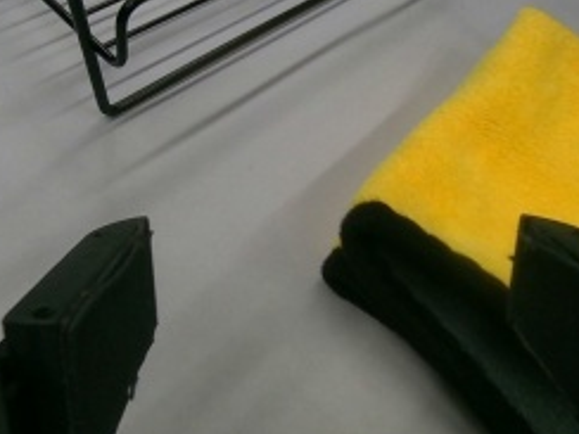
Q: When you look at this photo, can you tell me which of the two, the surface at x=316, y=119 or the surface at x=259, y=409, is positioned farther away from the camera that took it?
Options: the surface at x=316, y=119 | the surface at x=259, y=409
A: the surface at x=316, y=119
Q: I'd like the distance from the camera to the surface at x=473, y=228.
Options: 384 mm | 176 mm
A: 176 mm
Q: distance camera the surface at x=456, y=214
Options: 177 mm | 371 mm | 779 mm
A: 177 mm
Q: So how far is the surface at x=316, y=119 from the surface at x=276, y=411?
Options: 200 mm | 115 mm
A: 115 mm
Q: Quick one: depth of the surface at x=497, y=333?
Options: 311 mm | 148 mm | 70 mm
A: 148 mm
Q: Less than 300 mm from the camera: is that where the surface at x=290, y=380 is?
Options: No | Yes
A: Yes
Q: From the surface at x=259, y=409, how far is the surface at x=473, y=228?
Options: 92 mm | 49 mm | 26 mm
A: 92 mm
